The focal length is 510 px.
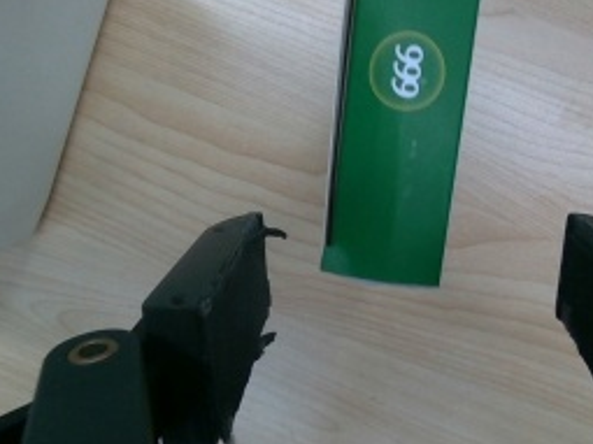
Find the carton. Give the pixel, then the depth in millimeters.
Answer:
(403, 117), 103 millimeters

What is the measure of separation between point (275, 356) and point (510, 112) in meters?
0.170

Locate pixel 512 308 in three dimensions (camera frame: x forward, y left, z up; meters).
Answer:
(0.244, -0.110, -0.044)

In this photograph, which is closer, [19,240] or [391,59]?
[391,59]

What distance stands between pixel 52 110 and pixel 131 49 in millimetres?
47

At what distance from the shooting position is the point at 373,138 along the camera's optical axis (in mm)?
105

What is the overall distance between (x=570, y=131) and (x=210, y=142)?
6.96 inches

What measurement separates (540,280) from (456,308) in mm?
45

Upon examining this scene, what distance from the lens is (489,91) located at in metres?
0.234

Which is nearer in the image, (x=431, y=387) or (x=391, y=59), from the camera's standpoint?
(x=391, y=59)

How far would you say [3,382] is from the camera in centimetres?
28.5

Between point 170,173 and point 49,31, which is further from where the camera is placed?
point 170,173

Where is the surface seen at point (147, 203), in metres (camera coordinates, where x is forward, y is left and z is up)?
(0.263, 0.072, 0.009)

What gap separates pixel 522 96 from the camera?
232mm

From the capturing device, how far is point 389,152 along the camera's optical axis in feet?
0.344

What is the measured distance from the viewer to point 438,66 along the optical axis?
0.332 ft

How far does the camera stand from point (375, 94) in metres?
0.104

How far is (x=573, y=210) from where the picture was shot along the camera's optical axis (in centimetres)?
23.4
